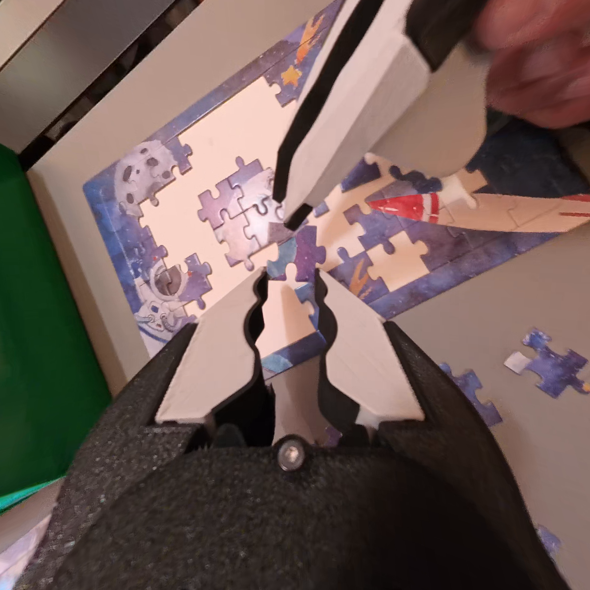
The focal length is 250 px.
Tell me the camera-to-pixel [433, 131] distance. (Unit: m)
0.087 meters
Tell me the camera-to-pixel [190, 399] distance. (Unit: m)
0.066 meters
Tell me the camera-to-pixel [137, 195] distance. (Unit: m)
0.205 meters
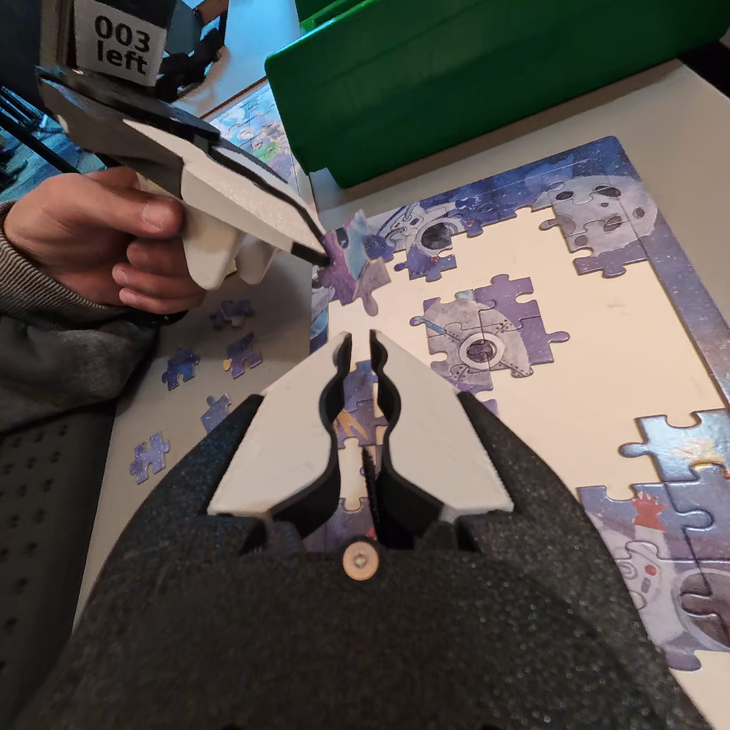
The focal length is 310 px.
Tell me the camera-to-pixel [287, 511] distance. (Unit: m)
0.065 meters
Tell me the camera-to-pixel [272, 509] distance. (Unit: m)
0.063 meters
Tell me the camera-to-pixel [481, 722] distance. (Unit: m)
0.037 meters
